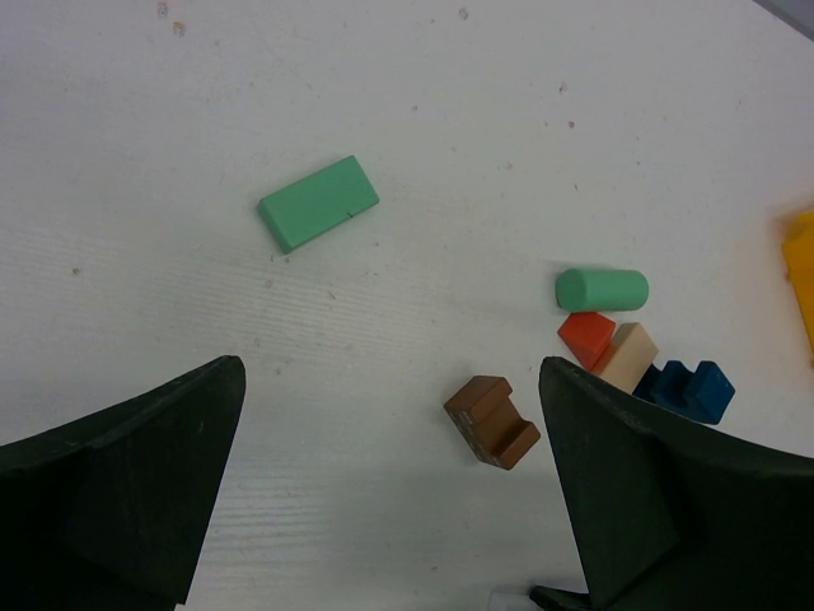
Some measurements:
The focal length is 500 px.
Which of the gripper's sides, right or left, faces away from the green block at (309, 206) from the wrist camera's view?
right
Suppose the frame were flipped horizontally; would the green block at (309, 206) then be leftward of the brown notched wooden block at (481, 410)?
no
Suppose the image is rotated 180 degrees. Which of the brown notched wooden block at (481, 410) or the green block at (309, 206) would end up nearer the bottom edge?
the green block
